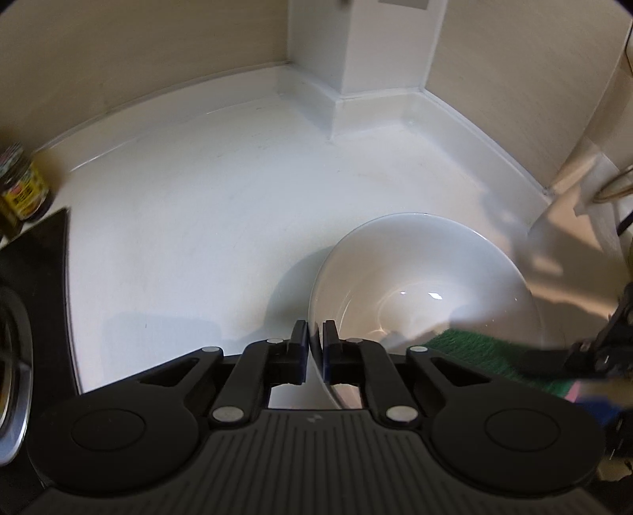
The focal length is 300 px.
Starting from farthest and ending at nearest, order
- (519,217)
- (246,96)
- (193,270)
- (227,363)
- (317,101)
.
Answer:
(246,96) → (317,101) → (519,217) → (193,270) → (227,363)

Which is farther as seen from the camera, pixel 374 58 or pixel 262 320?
pixel 374 58

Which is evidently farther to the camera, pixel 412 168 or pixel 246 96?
pixel 246 96

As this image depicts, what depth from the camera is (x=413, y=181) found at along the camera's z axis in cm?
33.2

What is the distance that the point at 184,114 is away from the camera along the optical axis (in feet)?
1.190

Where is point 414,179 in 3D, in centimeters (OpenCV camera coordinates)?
(11.2, -9.2, 33.3)

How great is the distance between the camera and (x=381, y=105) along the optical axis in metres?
0.354

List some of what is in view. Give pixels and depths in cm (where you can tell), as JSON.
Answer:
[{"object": "white desk", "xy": [206, 222], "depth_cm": 27.4}, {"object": "yellow label", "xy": [24, 190]}, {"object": "white ceramic bowl", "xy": [427, 285], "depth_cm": 20.5}, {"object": "sponge", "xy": [487, 353]}, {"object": "black cooktop", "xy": [36, 277]}]

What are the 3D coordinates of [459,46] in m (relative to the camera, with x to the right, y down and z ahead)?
(0.180, -0.270, 0.279)

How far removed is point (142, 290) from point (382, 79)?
14.32 inches

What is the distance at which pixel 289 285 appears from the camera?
0.805 ft

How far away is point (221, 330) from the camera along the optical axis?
21.8 centimetres

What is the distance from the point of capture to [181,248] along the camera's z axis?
256 millimetres

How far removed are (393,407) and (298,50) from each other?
0.437 metres

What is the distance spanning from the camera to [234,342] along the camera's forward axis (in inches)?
8.43

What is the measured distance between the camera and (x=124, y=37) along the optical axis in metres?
0.230

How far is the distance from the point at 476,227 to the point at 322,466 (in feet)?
1.045

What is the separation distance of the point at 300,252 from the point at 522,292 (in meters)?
0.183
